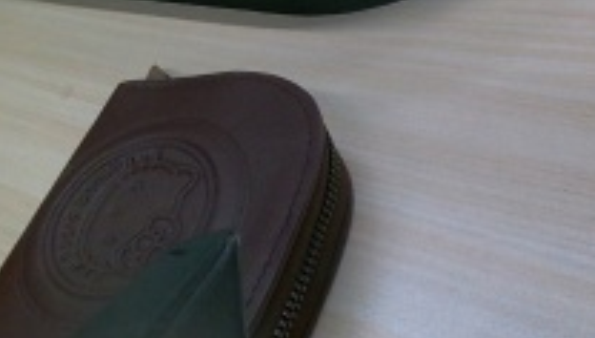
Along the camera's viewing axis, the spot at pixel (496, 81) is 7.2 inches out.
Between the spot at pixel (576, 24) and the spot at pixel (530, 201), the more distant from the lens is the spot at pixel (576, 24).
The range from the camera to the spot at pixel (407, 244) is 6.4 inches.
From where the picture was taken, the spot at pixel (493, 233) is about 6.1 inches away.
